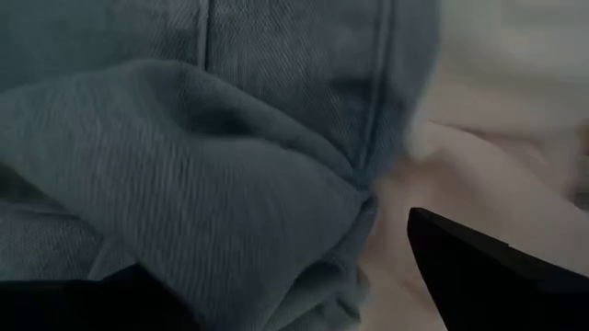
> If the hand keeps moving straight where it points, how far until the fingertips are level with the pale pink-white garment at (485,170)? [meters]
0.040 meters or so.
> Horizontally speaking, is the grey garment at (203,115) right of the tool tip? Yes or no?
no
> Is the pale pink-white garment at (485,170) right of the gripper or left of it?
Right for the pale pink-white garment at (485,170).
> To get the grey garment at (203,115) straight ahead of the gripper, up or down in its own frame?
It's up in the gripper's frame.
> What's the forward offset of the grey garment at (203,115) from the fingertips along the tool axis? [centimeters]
Estimated 0.9 centimeters.
